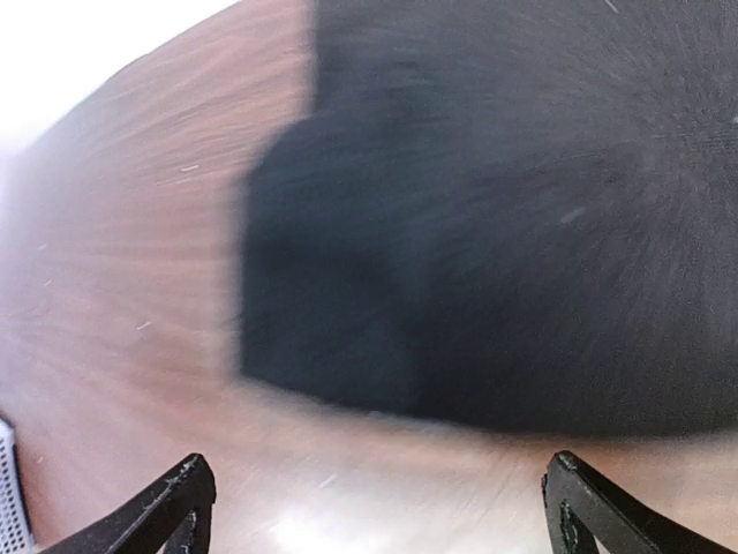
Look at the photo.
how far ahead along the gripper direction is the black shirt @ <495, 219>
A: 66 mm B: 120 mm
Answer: A
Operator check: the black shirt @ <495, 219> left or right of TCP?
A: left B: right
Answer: B
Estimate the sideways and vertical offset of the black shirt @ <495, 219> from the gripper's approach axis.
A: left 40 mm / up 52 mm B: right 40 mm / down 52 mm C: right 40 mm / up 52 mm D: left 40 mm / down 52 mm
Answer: C
